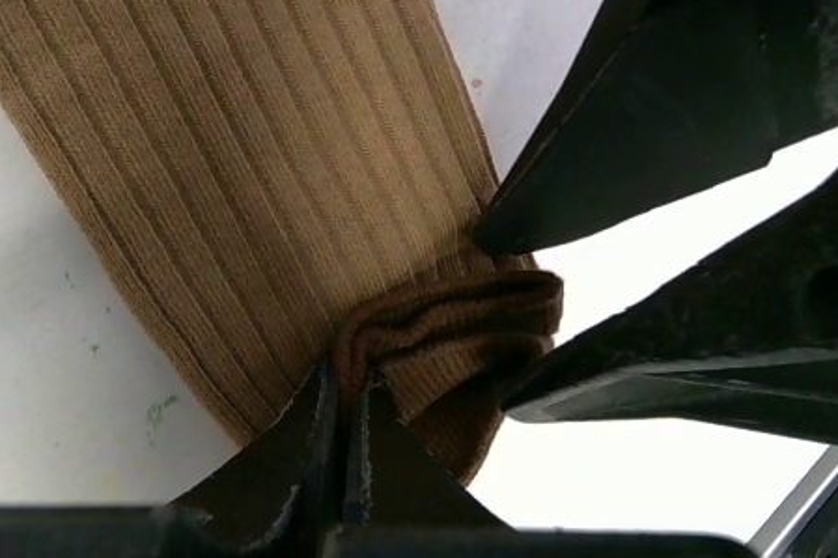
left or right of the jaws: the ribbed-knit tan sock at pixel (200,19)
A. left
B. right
A
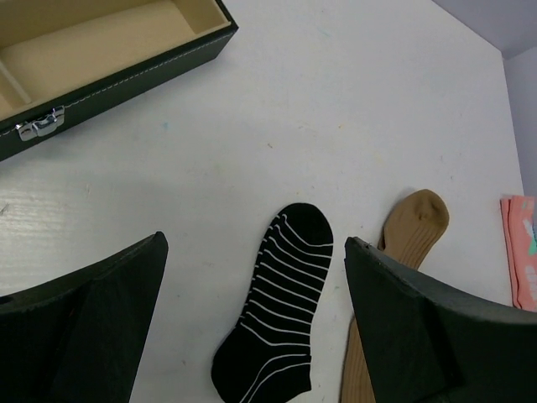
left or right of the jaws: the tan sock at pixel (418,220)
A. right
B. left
A
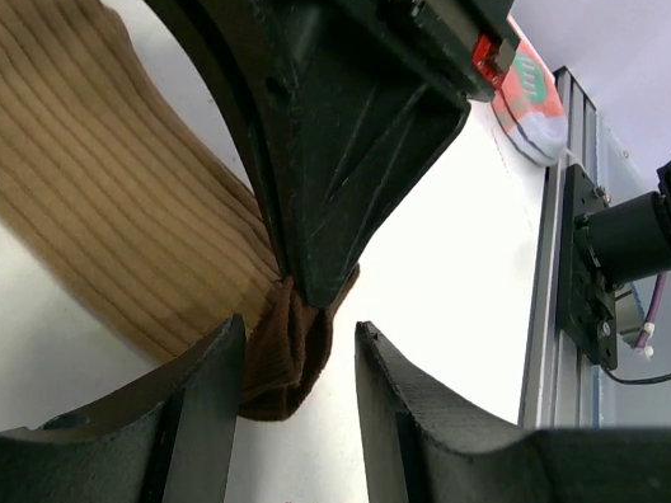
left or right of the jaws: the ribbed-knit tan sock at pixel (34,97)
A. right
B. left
B
